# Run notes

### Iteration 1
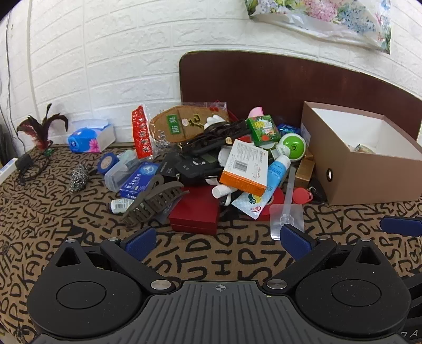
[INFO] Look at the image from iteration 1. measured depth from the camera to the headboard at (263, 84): 0.463 m

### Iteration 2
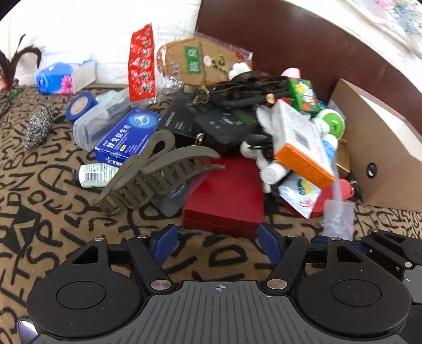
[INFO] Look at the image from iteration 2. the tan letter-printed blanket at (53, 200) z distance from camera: 0.157 m
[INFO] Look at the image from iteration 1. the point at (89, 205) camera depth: 0.332 m
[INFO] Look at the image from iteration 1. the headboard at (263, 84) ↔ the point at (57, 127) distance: 0.730 m
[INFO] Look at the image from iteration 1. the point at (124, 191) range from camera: 0.324 m
